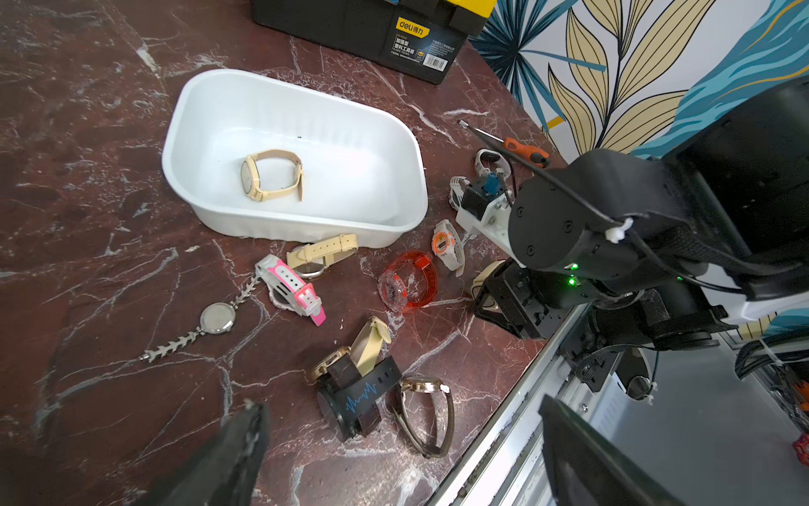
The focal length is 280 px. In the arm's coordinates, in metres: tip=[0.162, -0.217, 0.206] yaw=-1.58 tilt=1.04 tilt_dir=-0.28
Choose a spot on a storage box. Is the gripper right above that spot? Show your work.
Storage box: at (350, 175)
Going straight down, the gripper lands at: (312, 417)
Offset right in the image ~ 0.007 m
Offset up in the image ~ 0.264 m
Image right, in the arm's axes = (cos(yaw), sin(yaw)) = (cos(-1.58), sin(-1.58)) = (-0.009, -1.000)
Image up, in the arm's axes = (-sin(yaw), cos(yaw)) = (1.000, -0.009)
Move = offset right * image right + offset up * image up = 0.007 * (-0.009, -1.000) + 0.264 * (1.000, -0.009) = (0.264, -0.009) m
New position = tip + move = (0.162, -0.217) + (0.264, -0.009) = (0.426, -0.226) m
Distance to move = sqrt(0.264**2 + (-0.009)**2) = 0.264 m
Lined up (within 0.02 m)? 0.264 >= 0.02, so no
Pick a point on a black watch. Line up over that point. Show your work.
Black watch: at (359, 394)
Going straight down, the gripper lands at: (312, 417)
Offset right in the image ~ 0.023 m
Offset up in the image ~ 0.015 m
Image right, in the arm's axes = (cos(yaw), sin(yaw)) = (cos(-1.58), sin(-1.58)) = (-0.009, -1.000)
Image up, in the arm's axes = (-sin(yaw), cos(yaw)) = (1.000, -0.009)
Move = offset right * image right + offset up * image up = 0.023 * (-0.009, -1.000) + 0.015 * (1.000, -0.009) = (0.015, -0.023) m
New position = tip + move = (0.162, -0.217) + (0.015, -0.023) = (0.177, -0.240) m
Distance to move = sqrt(0.015**2 + (-0.023)**2) = 0.027 m
Already lined up (within 0.02 m)? 0.027 >= 0.02, so no
